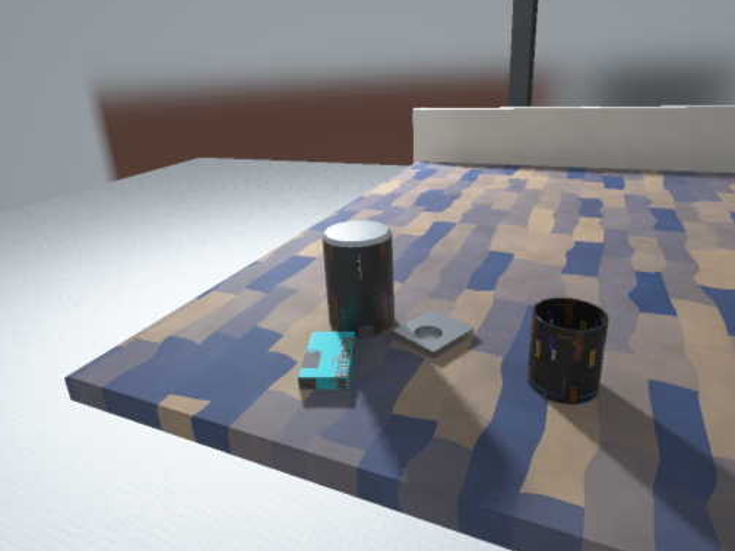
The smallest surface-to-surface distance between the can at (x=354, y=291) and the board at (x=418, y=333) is 0.9 cm.
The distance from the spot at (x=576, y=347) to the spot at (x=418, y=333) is 17.3 cm.
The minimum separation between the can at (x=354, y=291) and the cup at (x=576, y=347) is 15.1 cm.
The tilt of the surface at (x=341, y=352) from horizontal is 0 deg.
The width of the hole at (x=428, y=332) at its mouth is 3.0 cm.
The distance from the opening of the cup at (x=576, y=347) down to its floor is 6.5 cm.
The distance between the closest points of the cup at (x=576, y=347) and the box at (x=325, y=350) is 16.1 cm.
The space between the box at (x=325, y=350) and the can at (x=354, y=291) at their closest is 0.5 cm.
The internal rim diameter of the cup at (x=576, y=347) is 5.5 cm.
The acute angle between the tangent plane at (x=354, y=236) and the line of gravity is 88 deg.
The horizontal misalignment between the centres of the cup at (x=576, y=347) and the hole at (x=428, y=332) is 13.6 cm.
